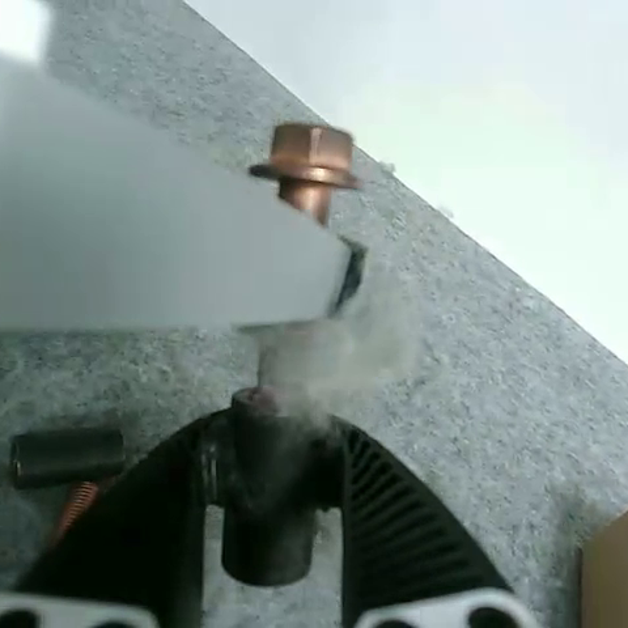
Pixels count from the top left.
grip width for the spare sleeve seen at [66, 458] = 1.8 cm.
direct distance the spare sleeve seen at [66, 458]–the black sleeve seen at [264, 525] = 11.5 cm.
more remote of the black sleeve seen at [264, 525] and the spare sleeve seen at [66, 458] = The spare sleeve.
